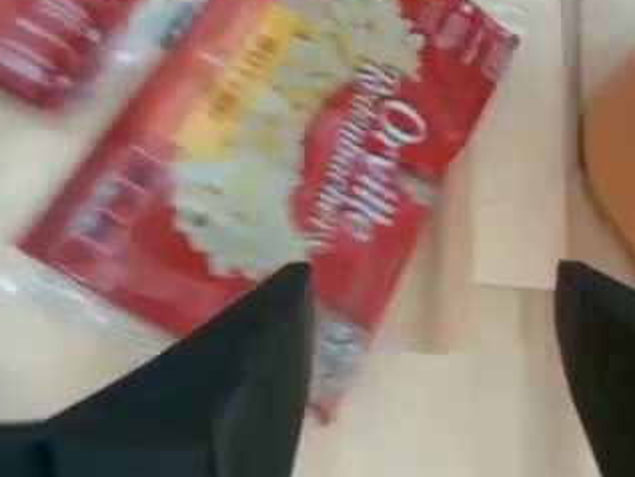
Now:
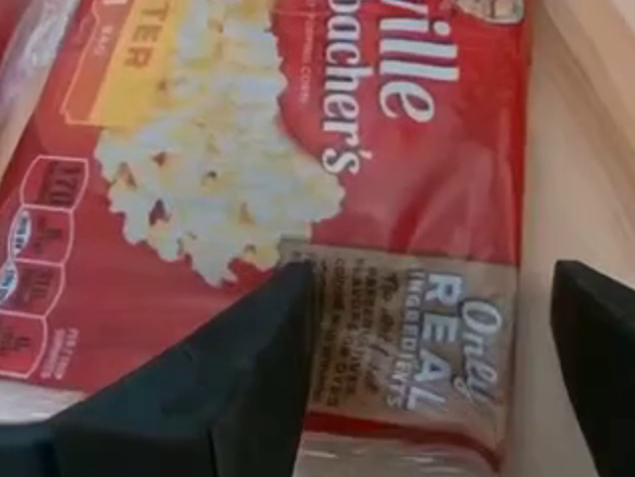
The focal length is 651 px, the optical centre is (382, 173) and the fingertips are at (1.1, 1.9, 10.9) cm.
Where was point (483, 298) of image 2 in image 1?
[354, 343]
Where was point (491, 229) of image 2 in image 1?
[367, 310]
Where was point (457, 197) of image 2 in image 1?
[361, 288]
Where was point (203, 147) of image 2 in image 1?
[239, 195]
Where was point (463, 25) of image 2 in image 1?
[402, 197]
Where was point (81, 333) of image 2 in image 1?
[128, 271]
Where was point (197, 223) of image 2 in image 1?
[220, 237]
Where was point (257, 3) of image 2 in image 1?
[299, 118]
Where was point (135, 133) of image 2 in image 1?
[200, 163]
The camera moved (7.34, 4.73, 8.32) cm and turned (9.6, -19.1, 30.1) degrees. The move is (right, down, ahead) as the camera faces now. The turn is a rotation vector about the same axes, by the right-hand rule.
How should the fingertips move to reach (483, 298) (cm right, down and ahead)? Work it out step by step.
In image 1: (354, 343)
Lens distortion: small
Without the rotation = (354, 343) rotated by (-9.6, 19.1, -30.1) degrees = (706, 407)
Parallax in x = 706 - 483 = 223 px
Pixels from centre = 706 - 382 = 324 px
Depth = (focal length · move right - pixels from centre · move ahead) / parallax = (651 · 7.34 - 324 · 8.32) / 223 = (4778.34 - 2695.68) / 223 = 2082.66 / 223 = 9.3 cm
Right of the camera = (x - centre x) · depth / focal length = (483 - 382) · 9.3 / 651 = 1.4 cm
Down from the camera = (y - centre y) · depth / focal length = (298 - 173) · 9.3 / 651 = 1.8 cm
From the fingertips = (right, down, depth) - fingertips = (1.4, 1.8, 9.3) - (1.1, 1.9, 10.9) = (0.3, -0.1, -1.6) cm
Between the fingers? yes
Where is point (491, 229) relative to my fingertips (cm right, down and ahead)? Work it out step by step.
In image 1: (367, 310)
Lens distortion: small
Without the rotation = (367, 310) rotated by (-9.6, 19.1, -30.1) degrees = (699, 366)
Parallax in x = 699 - 491 = 208 px
Pixels from centre = 699 - 382 = 317 px
Depth = (focal length · move right - pixels from centre · move ahead) / parallax = (651 · 7.34 - 317 · 8.32) / 208 = (4778.34 - 2637.44) / 208 = 2140.9 / 208 = 10.3 cm
Right of the camera = (x - centre x) · depth / focal length = (491 - 382) · 10.3 / 651 = 1.7 cm
Down from the camera = (y - centre y) · depth / focal length = (229 - 173) · 10.3 / 651 = 0.9 cm
From the fingertips = (right, down, depth) - fingertips = (1.7, 0.9, 10.3) - (1.1, 1.9, 10.9) = (0.6, -1.0, -0.6) cm
Between the fingers? maybe
